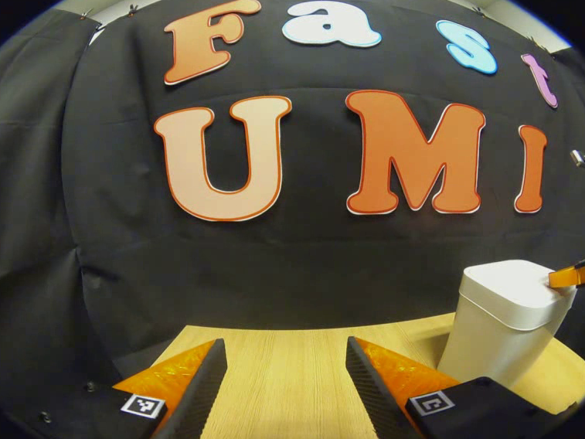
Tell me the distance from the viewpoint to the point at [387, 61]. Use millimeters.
420 millimeters.
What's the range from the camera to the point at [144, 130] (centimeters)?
51.2 centimeters.
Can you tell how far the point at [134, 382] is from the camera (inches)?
2.8 inches.
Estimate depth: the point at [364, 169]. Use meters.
0.473 meters.
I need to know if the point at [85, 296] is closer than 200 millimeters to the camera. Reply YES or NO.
NO.
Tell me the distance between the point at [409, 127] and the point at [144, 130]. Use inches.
24.5 inches.
